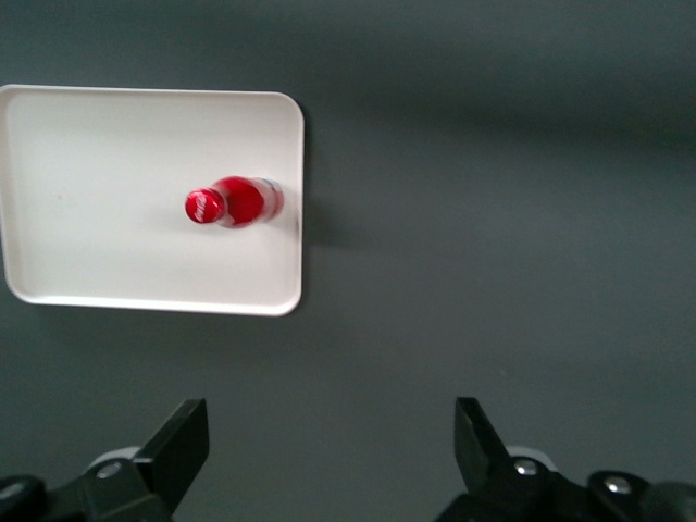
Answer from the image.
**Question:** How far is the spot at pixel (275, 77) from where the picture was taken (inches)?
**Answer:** 18.4

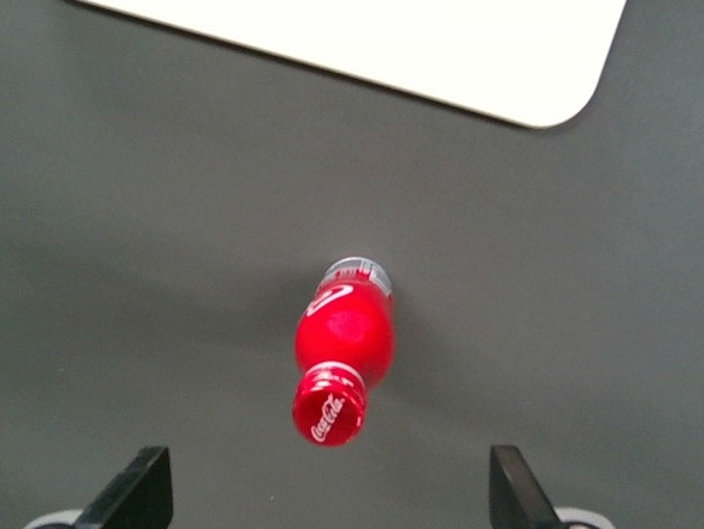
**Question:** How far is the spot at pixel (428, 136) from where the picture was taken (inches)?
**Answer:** 14.3

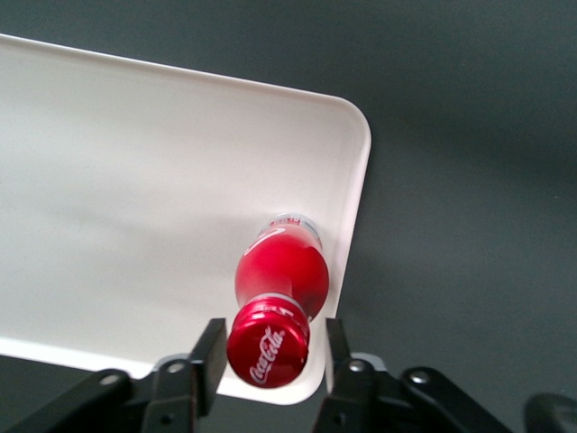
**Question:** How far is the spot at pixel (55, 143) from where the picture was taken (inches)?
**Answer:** 11.3

